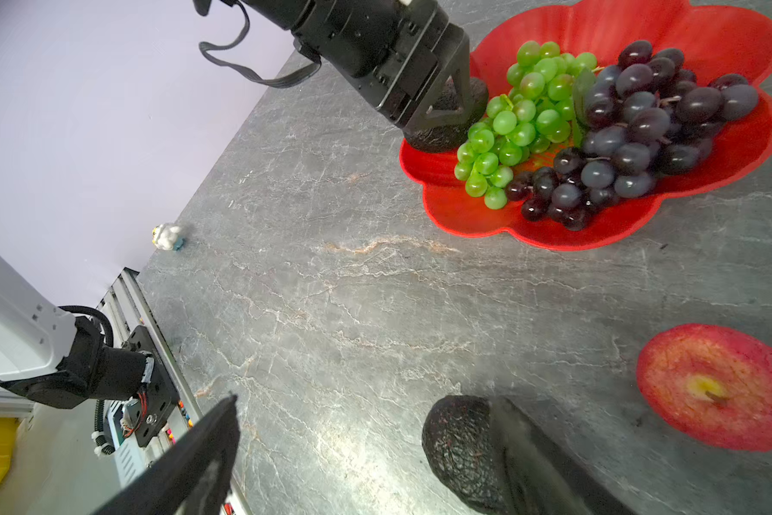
Is the gap between the gripper fingertips and the red apple larger than 5 inches, measured in a straight line? Write 1 for yes and 0 for no. 1
Can you say whether the gripper must move left to come in line with the blackish avocado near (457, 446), which is not moving? Write 1 for yes and 0 for no. 0
are my fingertips left of the red scalloped fruit bowl near (598, 35)? Write 1 for yes and 0 for no. 1
Considering only the vertical axis of the image, is the red apple down or up from the red scalloped fruit bowl near (598, 35)? Down.
Answer down or up: on screen, which way is the red apple from the blackish avocado? Up.
quick depth q: does the red apple need to go farther from the cam or closer to the cam to get to the red scalloped fruit bowl near (598, 35)? Farther.
Camera-relative depth: does the blackish avocado move closer or farther to get to the red scalloped fruit bowl near (598, 35)? Farther.
